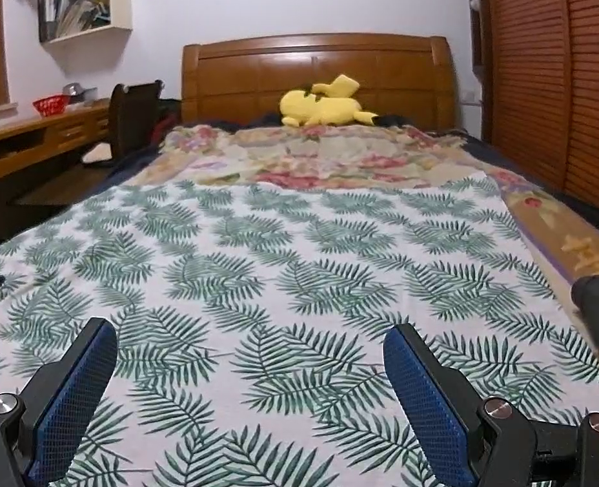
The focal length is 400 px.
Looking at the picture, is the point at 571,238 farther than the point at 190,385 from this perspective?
Yes

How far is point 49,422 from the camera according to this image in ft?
0.23

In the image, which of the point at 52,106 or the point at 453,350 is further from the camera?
the point at 52,106

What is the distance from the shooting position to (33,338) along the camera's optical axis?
0.47 meters

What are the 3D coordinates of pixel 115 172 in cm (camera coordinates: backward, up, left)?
(-140.1, 27.2, 70.7)

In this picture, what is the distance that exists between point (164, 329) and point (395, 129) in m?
1.51

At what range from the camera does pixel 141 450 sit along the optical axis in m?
0.32

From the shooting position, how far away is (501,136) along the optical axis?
1.53 metres

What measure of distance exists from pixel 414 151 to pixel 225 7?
1329mm

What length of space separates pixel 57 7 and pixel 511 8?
2.40m

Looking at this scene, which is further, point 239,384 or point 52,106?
point 52,106

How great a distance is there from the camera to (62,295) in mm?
581

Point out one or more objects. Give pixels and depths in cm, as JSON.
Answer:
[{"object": "bed", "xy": [574, 250], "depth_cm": 61.5}]

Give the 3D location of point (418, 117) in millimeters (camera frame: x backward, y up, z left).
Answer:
(-1935, 643, -634)

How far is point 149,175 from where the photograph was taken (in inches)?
53.12

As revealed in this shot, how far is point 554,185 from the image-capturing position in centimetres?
109.2

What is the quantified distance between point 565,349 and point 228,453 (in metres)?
0.43

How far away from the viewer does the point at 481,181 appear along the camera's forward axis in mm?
973
